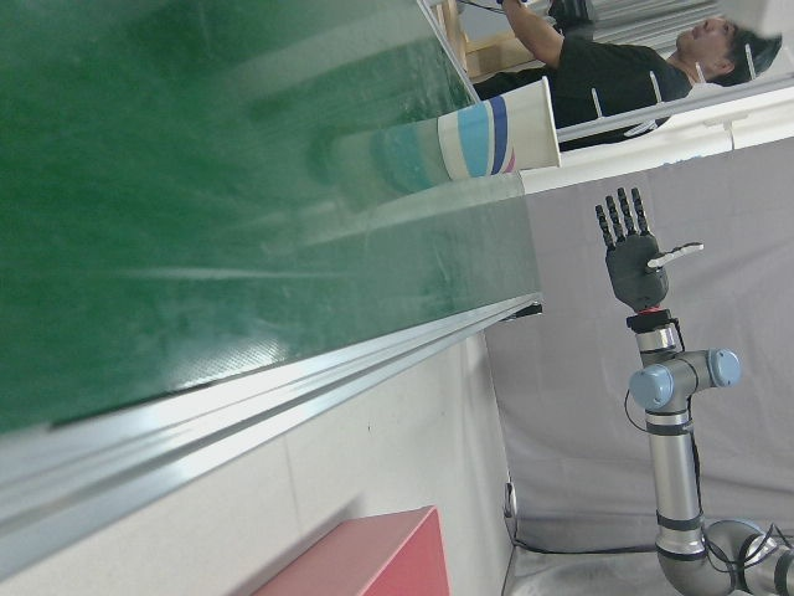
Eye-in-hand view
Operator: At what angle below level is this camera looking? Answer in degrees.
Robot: around 18°
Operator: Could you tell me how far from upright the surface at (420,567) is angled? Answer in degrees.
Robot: around 1°
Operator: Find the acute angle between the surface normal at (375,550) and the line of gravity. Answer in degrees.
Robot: around 85°
